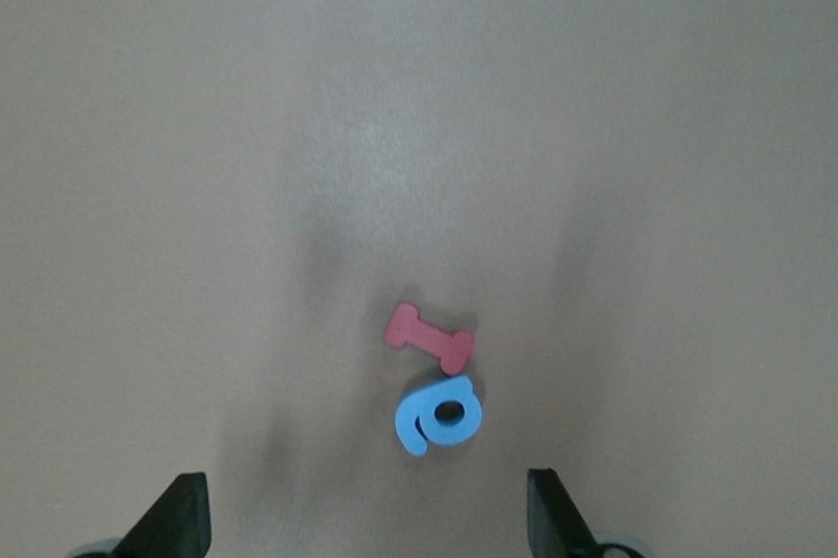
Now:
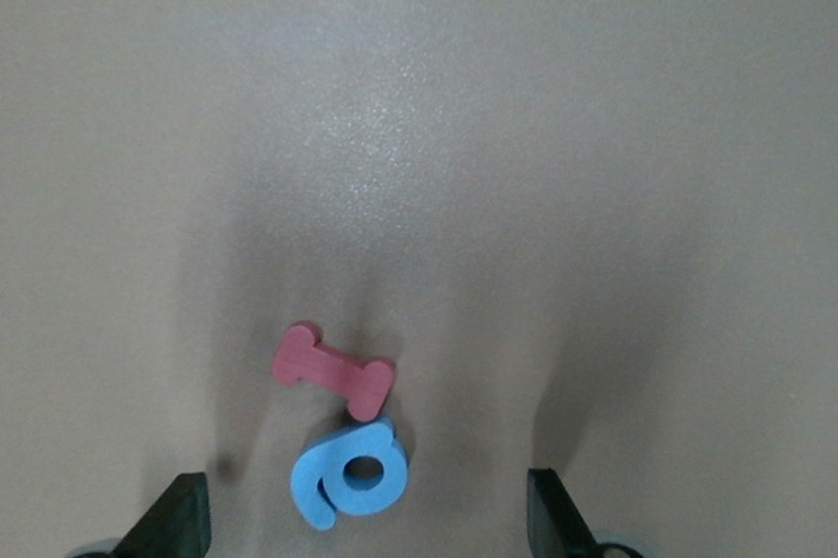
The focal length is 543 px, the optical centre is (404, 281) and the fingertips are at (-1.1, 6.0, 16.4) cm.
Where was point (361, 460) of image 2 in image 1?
[448, 403]
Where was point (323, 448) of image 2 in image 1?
[420, 394]
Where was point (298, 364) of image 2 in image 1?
[405, 332]
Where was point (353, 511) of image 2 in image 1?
[440, 441]
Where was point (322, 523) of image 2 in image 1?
[417, 451]
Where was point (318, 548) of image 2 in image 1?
[410, 472]
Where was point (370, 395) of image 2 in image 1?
[456, 355]
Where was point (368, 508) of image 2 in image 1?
[452, 439]
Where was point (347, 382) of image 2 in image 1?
[440, 346]
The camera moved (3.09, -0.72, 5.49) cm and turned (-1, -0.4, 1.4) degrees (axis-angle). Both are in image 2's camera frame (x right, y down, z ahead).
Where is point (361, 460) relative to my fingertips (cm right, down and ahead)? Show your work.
Same point in image 1: (448, 403)
Lens distortion: small
Corrected for the turn = (448, 403) rotated by (1, 0.4, -1.4) degrees = (454, 392)
Parallax in x = 454 - 361 = 93 px
Pixels from centre = 454 - 404 = 50 px
Depth = (focal length * move right - pixels from centre * move ahead) / parallax = (543 * 3.09 - 50 * 5.49) / 93 = (1677.87 - 274.5) / 93 = 1403.37 / 93 = 15.1 cm
Right of the camera = (x - centre x) * depth / focal length = (361 - 404) * 15.1 / 543 = -1.2 cm
Down from the camera = (y - centre y) * depth / focal length = (460 - 281) * 15.1 / 543 = 5.0 cm
From the fingertips = (right, down, depth) - fingertips = (-1.2, 5.0, 15.1) - (-1.1, 6.0, 16.4) = (-0.1, -1.0, -1.3) cm
Between the fingers? maybe
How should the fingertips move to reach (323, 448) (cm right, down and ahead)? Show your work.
Same point in image 1: (420, 394)
Lens distortion: small
Corrected for the turn = (420, 394) rotated by (1, 0.4, -1.4) degrees = (426, 384)
Parallax in x = 426 - 323 = 103 px
Pixels from centre = 426 - 404 = 22 px
Depth = (focal length * move right - pixels from centre * move ahead) / parallax = (543 * 3.09 - 22 * 5.49) / 103 = (1677.87 - 120.78) / 103 = 1557.09 / 103 = 15.1 cm
Right of the camera = (x - centre x) * depth / focal length = (323 - 404) * 15.1 / 543 = -2.3 cm
Down from the camera = (y - centre y) * depth / focal length = (448 - 281) * 15.1 / 543 = 4.6 cm
From the fingertips = (right, down, depth) - fingertips = (-2.3, 4.6, 15.1) - (-1.1, 6.0, 16.4) = (-1.2, -1.4, -1.3) cm
Between the fingers? maybe
